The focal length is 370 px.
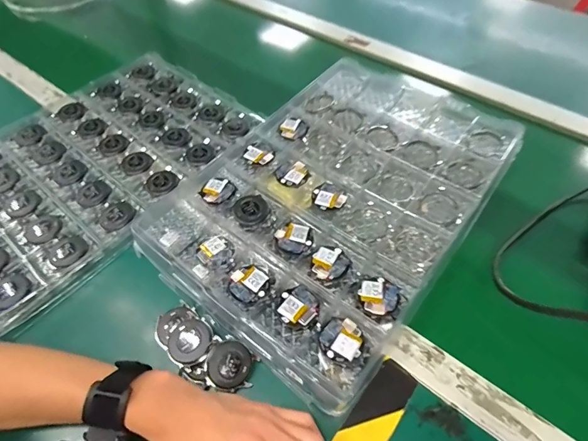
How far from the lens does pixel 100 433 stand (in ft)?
1.026

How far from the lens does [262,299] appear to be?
0.378 metres

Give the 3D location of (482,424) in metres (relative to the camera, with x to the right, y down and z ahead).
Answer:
(0.172, 0.186, 0.336)

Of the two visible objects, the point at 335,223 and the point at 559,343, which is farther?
the point at 559,343

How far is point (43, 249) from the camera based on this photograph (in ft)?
1.457

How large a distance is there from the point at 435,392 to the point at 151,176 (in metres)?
0.424

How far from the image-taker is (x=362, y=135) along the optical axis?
20.35 inches

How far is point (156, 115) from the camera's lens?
57.4 cm

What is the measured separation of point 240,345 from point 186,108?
15.46 inches

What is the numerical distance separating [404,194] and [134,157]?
377 millimetres

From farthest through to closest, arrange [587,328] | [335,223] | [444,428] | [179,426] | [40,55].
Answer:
1. [40,55]
2. [587,328]
3. [335,223]
4. [444,428]
5. [179,426]

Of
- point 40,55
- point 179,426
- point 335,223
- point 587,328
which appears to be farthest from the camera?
point 40,55

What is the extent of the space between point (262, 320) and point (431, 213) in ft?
0.787

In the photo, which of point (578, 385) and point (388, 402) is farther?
point (578, 385)

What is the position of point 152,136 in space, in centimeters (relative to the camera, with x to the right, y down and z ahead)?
(-21.5, -12.7, 55.9)

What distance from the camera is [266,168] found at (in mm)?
490

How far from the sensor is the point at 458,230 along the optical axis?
412mm

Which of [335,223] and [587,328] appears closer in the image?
[335,223]

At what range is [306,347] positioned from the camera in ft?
1.166

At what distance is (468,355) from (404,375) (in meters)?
0.270

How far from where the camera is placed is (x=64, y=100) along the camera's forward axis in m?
0.595

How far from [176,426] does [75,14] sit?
3.346 feet

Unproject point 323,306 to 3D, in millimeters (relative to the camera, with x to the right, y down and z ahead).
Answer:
(30, 87, 372)
